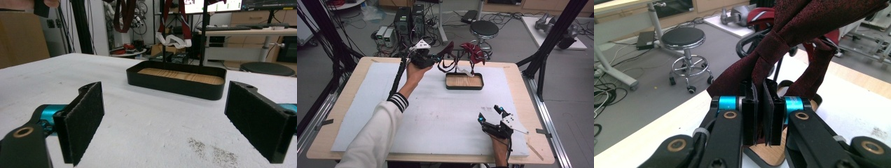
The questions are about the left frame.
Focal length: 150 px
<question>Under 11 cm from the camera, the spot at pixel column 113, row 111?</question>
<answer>no</answer>
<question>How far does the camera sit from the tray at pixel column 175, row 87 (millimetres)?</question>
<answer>Roughly 284 mm.</answer>
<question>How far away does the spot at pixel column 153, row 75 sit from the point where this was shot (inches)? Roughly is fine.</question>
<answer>I'd estimate 12 in.</answer>
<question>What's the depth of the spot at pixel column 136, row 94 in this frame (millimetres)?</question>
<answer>Roughly 294 mm from the viewpoint.</answer>
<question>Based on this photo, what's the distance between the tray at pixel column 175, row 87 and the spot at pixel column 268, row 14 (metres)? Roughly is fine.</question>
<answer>Just about 2.34 m.</answer>
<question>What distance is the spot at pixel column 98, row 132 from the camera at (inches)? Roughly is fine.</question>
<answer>I'd say 8 in.</answer>
